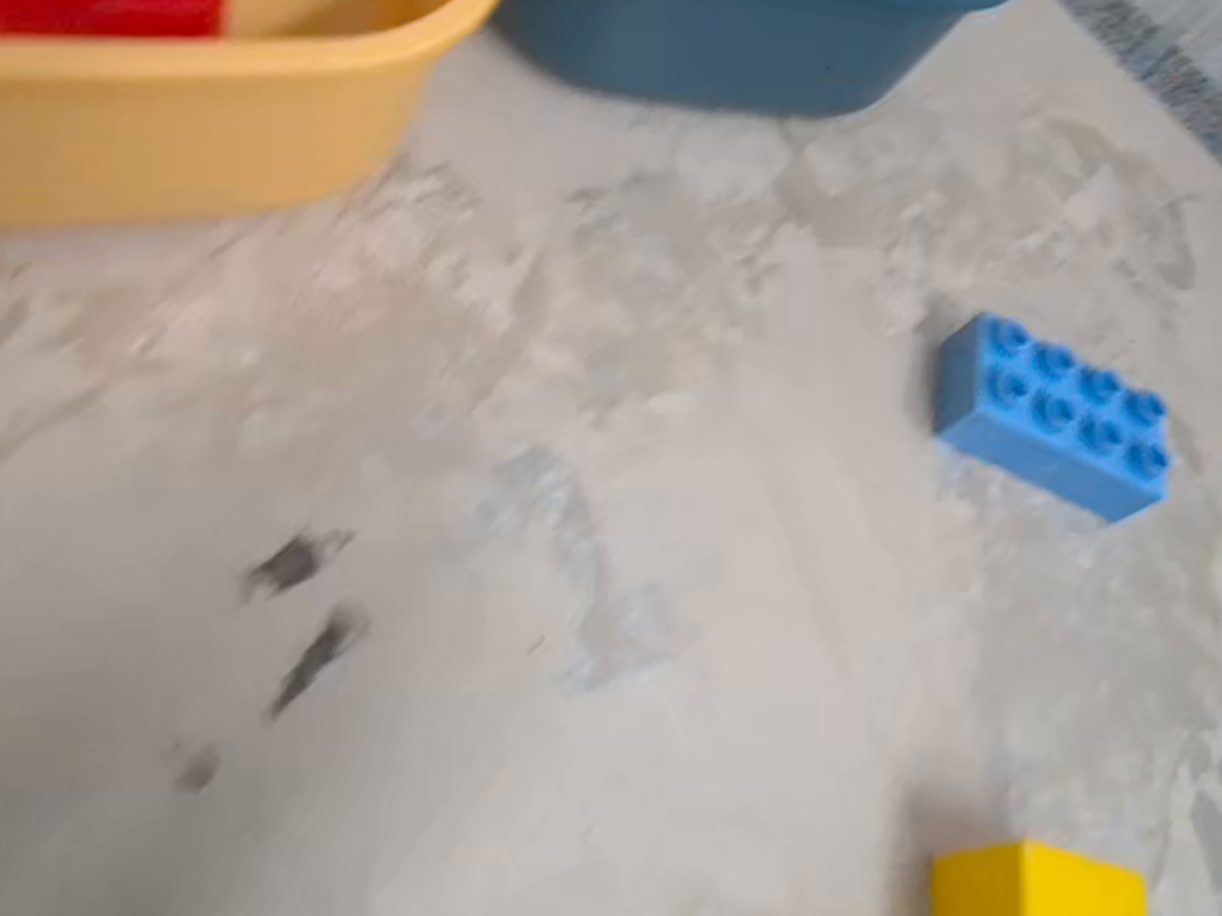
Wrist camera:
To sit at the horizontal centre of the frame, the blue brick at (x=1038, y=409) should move left.
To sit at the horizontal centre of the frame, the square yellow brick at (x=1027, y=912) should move left.
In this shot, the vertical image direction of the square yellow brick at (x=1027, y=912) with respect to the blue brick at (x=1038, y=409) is down.
